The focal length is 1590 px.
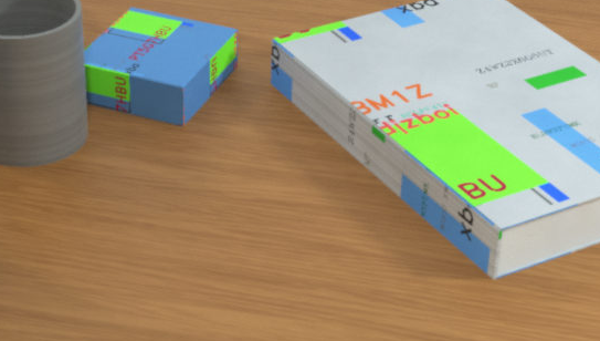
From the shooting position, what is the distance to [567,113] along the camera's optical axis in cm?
89.5

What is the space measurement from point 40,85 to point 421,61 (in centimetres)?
22.8

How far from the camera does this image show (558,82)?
925 mm

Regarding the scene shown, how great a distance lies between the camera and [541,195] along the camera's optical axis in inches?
32.44

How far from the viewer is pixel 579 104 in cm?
90.4

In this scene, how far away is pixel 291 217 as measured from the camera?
2.807 feet

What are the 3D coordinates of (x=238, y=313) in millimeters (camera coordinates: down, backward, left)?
(71, -783, 31)

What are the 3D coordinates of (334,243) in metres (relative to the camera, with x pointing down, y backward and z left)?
(0.038, -0.837, -0.018)

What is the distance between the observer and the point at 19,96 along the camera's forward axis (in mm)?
866

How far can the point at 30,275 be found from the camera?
2.640ft

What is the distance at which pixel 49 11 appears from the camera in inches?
35.81

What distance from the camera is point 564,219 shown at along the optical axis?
82.2 cm

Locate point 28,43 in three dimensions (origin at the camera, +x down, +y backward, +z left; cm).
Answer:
(-6.8, -85.0, 14.6)
